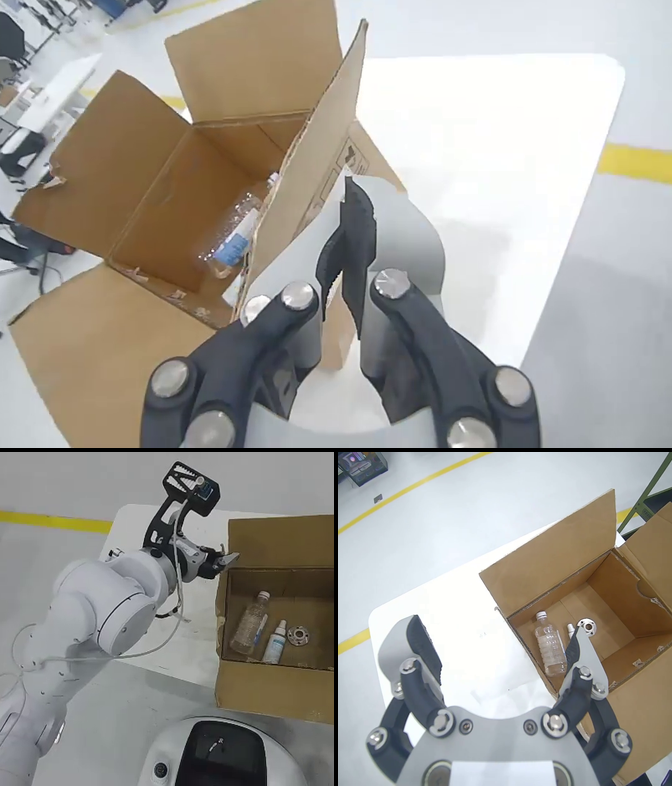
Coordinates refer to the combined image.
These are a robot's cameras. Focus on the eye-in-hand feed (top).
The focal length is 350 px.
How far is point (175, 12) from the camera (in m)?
3.963
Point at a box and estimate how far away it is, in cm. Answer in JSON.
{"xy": [137, 182], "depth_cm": 47.5}
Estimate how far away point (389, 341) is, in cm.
8.3
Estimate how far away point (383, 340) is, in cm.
8.5
